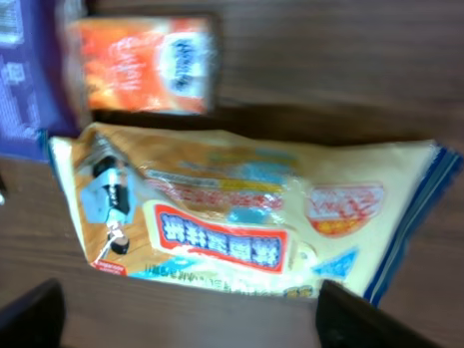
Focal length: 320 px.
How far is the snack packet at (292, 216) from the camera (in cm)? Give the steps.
Actual size: about 21.2 cm
Opposite edges: (69, 205), (419, 223)
Size in the image = sqrt((419 - 69)^2 + (223 - 205)^2) = 350 px
Depth = focal length * actual size / size in the image = 320 * 21.2 / 350 = 19.4 cm
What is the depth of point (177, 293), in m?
0.305
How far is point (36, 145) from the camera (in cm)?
19.1
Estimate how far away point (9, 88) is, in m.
0.172
